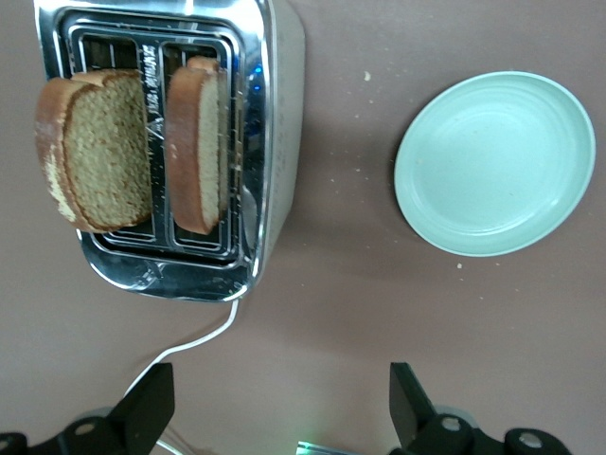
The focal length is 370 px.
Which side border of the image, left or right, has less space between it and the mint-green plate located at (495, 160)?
right
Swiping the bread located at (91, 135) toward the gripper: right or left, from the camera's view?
right
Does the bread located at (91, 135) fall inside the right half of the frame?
no
